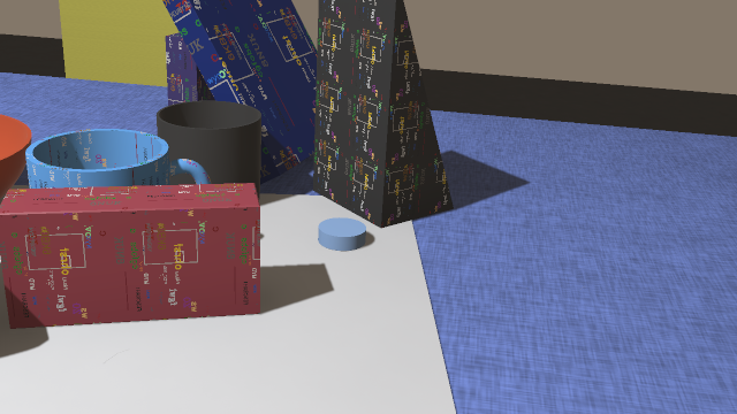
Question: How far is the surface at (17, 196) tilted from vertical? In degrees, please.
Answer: 90 degrees

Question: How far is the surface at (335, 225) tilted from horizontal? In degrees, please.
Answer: 0 degrees

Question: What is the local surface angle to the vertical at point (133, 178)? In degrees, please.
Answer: 0 degrees

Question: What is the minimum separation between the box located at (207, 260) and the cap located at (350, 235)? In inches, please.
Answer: 3.1 in

